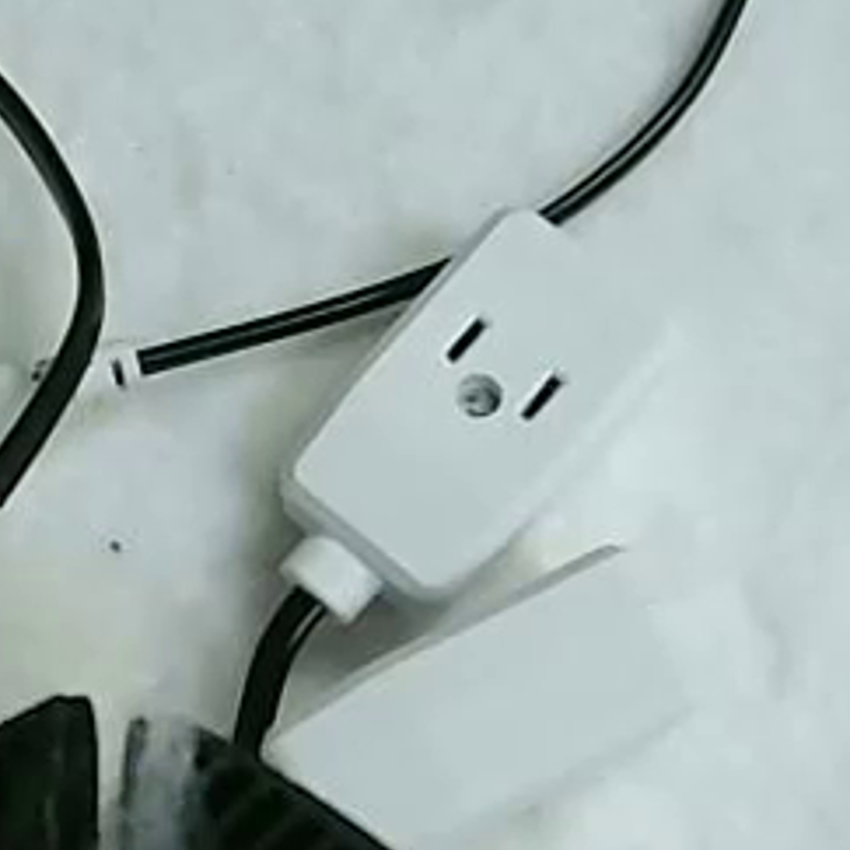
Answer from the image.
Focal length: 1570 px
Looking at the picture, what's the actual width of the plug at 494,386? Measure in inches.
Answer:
Approximately 1 inch.
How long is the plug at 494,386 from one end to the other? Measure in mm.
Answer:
Approximately 58 millimeters.
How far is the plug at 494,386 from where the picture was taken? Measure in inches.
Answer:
Approximately 8 inches.
